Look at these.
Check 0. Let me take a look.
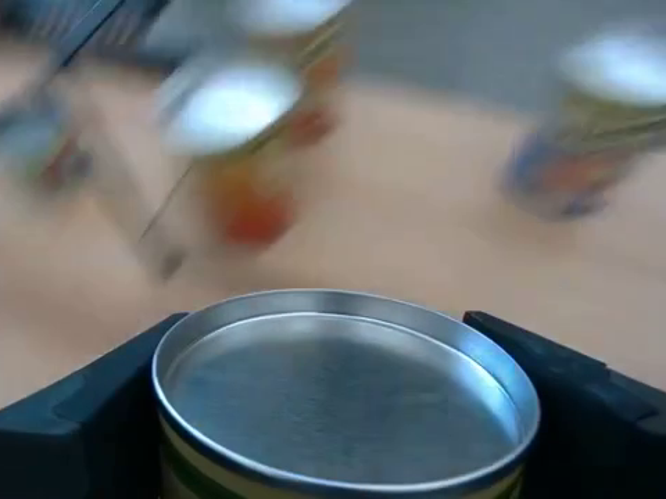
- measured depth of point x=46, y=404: 0.06 m
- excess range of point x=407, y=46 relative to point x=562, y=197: 1.32 m
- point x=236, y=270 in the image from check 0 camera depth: 0.29 m
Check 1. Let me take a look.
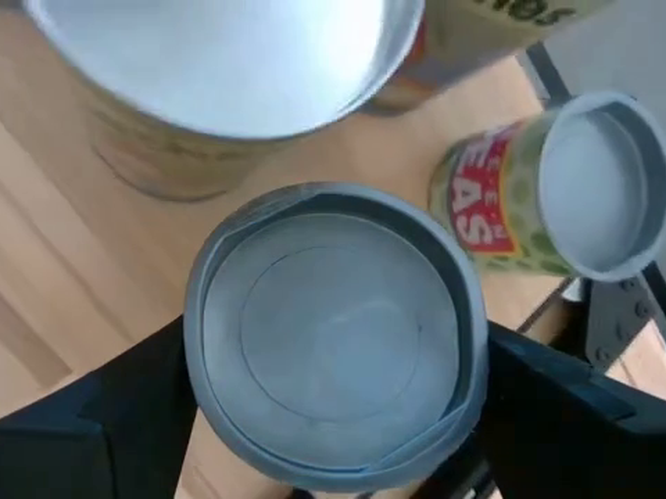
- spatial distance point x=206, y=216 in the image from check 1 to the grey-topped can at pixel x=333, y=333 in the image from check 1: 0.10 m
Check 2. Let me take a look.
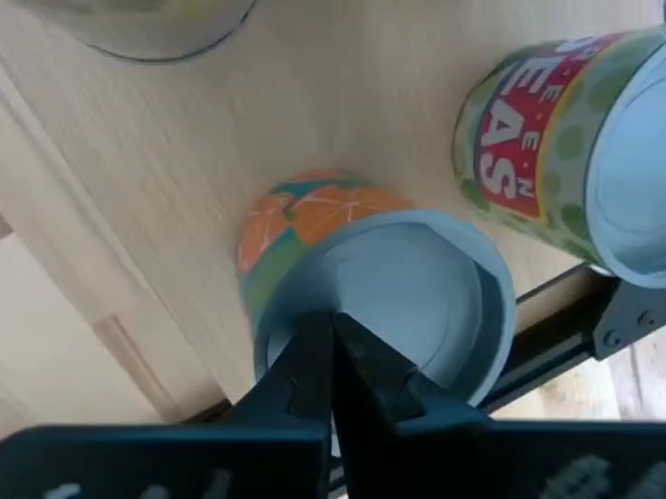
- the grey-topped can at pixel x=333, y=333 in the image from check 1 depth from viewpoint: 0.10 m
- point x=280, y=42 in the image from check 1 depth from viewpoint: 0.07 m
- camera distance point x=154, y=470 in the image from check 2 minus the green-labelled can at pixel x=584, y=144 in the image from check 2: -0.07 m
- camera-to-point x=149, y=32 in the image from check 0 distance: 0.50 m
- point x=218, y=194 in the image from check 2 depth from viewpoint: 0.15 m
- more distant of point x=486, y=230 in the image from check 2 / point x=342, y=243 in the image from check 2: point x=486, y=230 in the image from check 2
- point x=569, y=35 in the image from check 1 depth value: 1.58 m
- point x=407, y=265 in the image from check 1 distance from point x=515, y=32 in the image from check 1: 0.07 m
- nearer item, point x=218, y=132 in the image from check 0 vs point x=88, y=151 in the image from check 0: point x=218, y=132 in the image from check 0
